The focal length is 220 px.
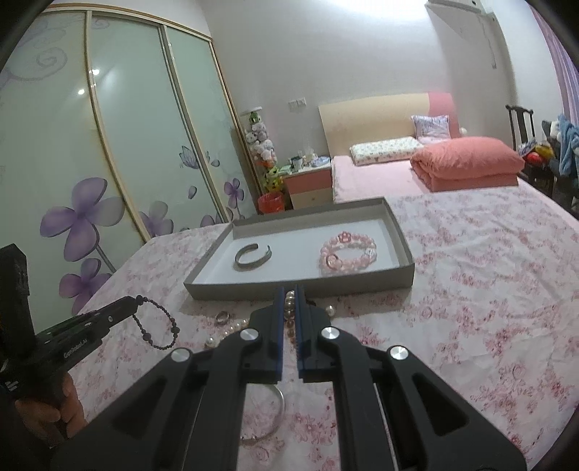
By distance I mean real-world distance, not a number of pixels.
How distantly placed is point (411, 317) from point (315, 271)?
0.151m

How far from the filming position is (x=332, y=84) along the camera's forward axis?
1.803 metres

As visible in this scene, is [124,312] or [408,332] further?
[408,332]

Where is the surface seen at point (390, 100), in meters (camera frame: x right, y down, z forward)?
(0.996, -1.323, 1.709)

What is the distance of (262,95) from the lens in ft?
6.500

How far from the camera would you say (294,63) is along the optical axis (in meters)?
1.750

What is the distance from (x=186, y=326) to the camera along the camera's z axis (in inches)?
10.88

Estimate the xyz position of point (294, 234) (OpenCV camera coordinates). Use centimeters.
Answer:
(1.1, -0.3, 41.9)

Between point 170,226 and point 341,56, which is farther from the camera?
point 341,56

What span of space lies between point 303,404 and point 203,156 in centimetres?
172.6

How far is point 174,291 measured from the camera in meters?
0.360

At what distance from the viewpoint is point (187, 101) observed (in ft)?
4.559

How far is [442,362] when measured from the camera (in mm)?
141

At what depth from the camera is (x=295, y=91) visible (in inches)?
75.19

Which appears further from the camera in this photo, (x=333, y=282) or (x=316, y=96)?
(x=316, y=96)

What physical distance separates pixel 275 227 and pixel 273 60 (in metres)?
2.216

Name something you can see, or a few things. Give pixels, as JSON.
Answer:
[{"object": "ring", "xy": [222, 317]}, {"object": "dark bead bracelet", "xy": [156, 322]}]

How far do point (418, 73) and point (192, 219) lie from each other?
2.511 m
